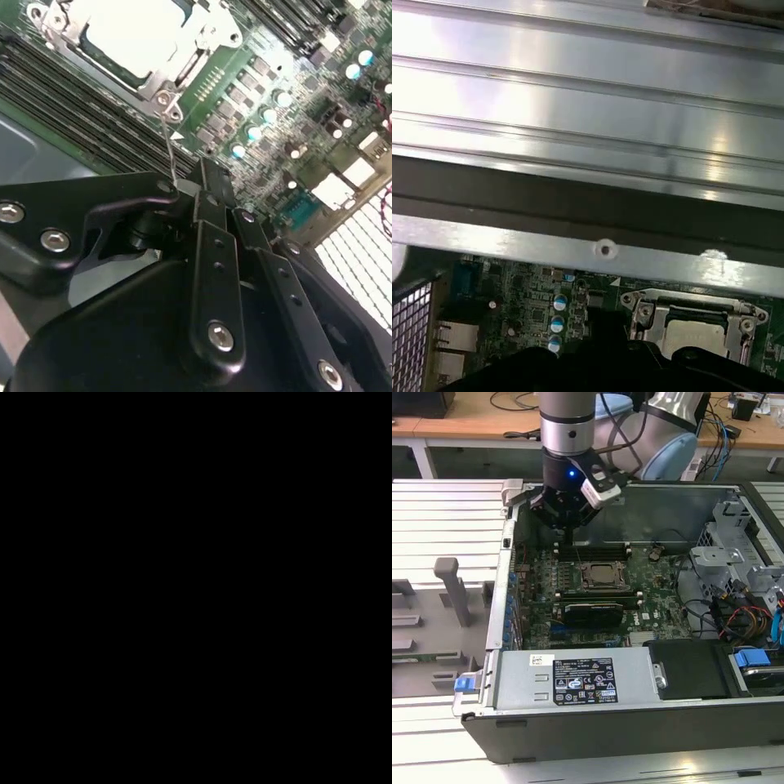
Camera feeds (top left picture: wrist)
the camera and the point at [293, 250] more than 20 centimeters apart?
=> no
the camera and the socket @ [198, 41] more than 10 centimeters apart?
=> yes
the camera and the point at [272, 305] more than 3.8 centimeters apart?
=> yes
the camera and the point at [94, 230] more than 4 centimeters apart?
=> yes
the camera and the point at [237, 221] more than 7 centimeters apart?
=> yes
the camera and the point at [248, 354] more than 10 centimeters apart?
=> no
